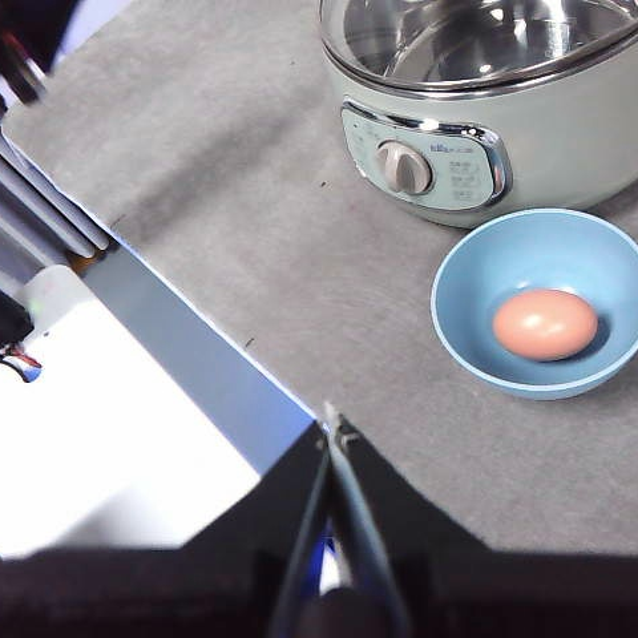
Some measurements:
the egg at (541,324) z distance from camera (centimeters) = 34.9
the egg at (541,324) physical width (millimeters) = 56
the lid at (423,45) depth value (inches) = 18.5
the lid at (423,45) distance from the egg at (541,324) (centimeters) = 25.3
